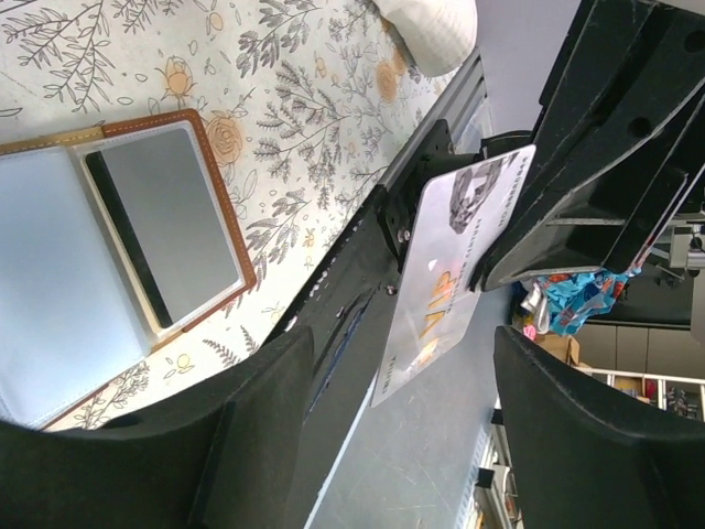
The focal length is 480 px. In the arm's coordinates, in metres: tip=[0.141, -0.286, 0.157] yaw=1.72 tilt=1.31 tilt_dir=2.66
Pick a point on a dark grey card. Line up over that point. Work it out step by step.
Dark grey card: pixel (167, 236)
Going straight down, the gripper lands at: (405, 329)
Error right in the picture ~ 0.022 m, ignoring height (the point only appears left of the landing spot because of the viewpoint)
Error up in the picture ~ 0.036 m
Picture right, in the arm's axes = (cos(yaw), sin(yaw)) = (cos(1.72), sin(1.72)) = (-0.149, 0.989)
Picture up, in the arm's axes = (-sin(yaw), cos(yaw)) = (-0.989, -0.149)
Move = error right * picture right + error up * picture up = 0.022 * (-0.149, 0.989) + 0.036 * (-0.989, -0.149) = (-0.039, 0.016) m
New position = tip + move = (0.141, -0.286) + (-0.039, 0.016) = (0.102, -0.270) m
Length of the move = sqrt((-0.039)**2 + 0.016**2) = 0.042 m
Lined up already (within 0.02 m)? 0.042 >= 0.02, so no
